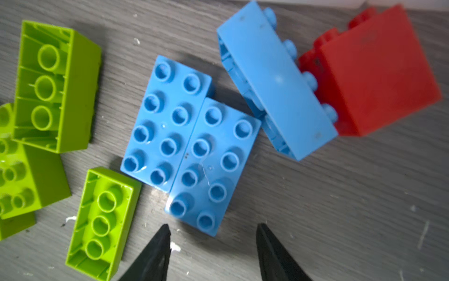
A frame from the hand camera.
Q: How far do the fingertips need to slide left or right to match up with the loose red brick @ (374, 72)?
A: 2.5 inches to the right
Q: What's the depth of the loose red brick @ (374, 72) in this frame?
A: roughly 2.4 inches
